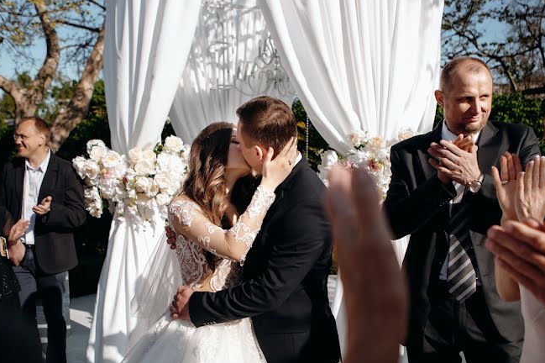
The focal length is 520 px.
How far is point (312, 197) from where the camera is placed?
2071 millimetres

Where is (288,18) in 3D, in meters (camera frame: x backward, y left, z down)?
(-3.70, -0.11, -1.15)

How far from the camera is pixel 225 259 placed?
7.33ft

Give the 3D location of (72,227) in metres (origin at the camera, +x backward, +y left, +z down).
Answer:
(-4.06, 1.60, 0.37)

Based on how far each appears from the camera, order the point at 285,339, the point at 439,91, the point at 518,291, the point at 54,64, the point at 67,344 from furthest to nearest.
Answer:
the point at 54,64 > the point at 67,344 > the point at 439,91 > the point at 285,339 > the point at 518,291

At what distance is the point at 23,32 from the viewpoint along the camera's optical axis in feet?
29.3

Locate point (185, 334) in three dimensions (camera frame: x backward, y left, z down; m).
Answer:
(-2.15, 0.37, 0.65)

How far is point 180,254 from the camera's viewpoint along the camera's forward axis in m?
2.32

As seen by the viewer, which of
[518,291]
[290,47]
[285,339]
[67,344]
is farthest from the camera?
[67,344]

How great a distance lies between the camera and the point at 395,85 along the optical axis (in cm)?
354

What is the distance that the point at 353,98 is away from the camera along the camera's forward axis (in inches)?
142

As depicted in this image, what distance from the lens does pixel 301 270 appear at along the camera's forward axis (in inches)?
79.0

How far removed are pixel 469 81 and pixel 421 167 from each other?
1.47 ft

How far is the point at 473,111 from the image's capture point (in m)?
2.42

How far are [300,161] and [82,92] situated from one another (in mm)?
7515

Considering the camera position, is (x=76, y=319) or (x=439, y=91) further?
(x=76, y=319)

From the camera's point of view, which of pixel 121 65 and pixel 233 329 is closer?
pixel 233 329

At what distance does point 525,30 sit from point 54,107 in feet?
44.2

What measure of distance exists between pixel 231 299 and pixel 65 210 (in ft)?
8.20

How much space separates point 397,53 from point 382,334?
3.20 meters

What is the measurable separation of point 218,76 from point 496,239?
4.62 m

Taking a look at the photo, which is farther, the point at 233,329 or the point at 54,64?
the point at 54,64

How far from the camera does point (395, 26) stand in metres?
3.59
